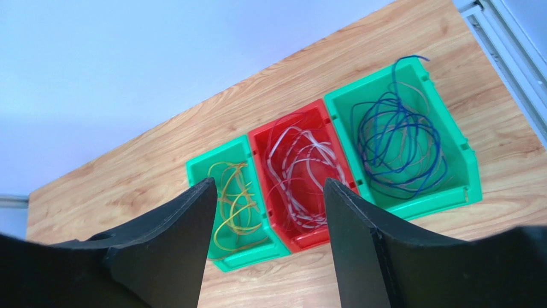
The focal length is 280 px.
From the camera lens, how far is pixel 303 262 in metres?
0.409

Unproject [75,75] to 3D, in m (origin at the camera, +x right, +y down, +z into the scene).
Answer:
(-0.305, -0.122, 0.429)

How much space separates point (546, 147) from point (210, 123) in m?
0.503

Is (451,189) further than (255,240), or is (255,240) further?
(255,240)

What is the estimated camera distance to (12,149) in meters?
0.576

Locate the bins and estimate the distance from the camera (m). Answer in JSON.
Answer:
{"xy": [442, 202], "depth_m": 0.316}

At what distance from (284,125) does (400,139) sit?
0.164 metres

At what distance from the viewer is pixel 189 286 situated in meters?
0.101

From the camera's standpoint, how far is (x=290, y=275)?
0.413 m

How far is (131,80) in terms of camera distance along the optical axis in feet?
1.539

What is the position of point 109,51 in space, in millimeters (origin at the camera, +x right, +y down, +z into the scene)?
(-236, -149, 402)

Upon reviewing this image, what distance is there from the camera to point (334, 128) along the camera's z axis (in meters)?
0.352

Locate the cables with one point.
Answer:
[393, 142]

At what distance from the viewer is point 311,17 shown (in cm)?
43.0

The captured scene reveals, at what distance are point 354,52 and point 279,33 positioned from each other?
0.415 ft

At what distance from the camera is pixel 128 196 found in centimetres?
60.9

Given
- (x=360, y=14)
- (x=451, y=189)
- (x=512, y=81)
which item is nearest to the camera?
(x=451, y=189)

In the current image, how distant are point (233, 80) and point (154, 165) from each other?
0.836ft

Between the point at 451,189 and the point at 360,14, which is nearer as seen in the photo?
the point at 451,189
